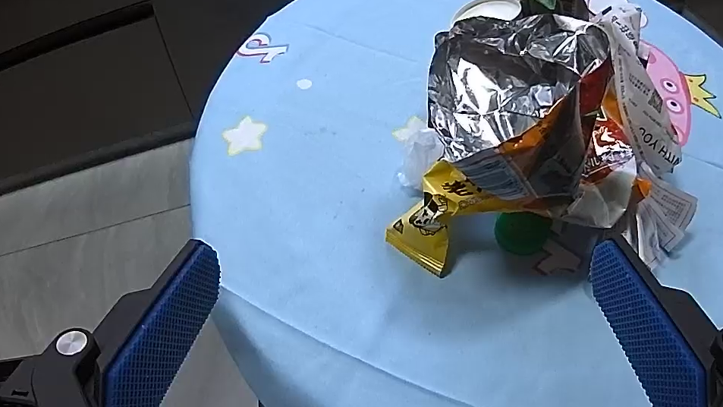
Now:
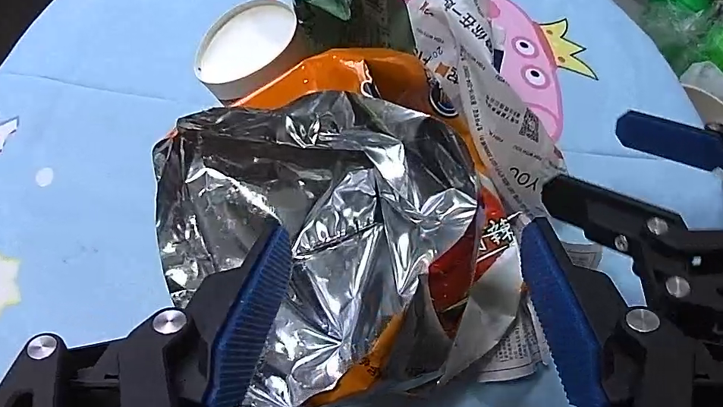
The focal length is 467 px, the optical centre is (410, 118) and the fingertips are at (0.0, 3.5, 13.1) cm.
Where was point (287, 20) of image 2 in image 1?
[514, 8]
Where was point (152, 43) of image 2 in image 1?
[401, 26]
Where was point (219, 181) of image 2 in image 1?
[466, 65]
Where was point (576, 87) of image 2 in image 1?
[703, 120]
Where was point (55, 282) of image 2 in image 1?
[294, 145]
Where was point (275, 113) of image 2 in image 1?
[509, 26]
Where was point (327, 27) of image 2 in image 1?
[538, 12]
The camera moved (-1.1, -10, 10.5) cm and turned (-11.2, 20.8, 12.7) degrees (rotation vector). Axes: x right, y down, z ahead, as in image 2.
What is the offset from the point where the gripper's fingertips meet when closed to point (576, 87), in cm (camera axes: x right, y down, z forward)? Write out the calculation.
Match in image 1: (703, 120)
Lens distortion: too large to triangulate
Depth by eye ≈ 32.9 cm
Right of the camera ≈ 12.2 cm
Down from the camera ≈ -2.3 cm
Offset = (right, down, depth) - fingertips = (12.2, -2.3, 32.9) - (0.0, 3.5, 13.1) = (12.2, -5.8, 19.8) cm
Between the fingers? no
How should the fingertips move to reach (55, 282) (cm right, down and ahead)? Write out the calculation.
Match in image 1: (294, 145)
Lens distortion: too large to triangulate
Depth by eye ≈ 18.8 cm
Right of the camera ≈ -19.4 cm
Down from the camera ≈ 9.0 cm
Offset = (right, down, depth) - fingertips = (-19.4, 9.0, 18.8) - (0.0, 3.5, 13.1) = (-19.4, 5.5, 5.7) cm
Between the fingers? no
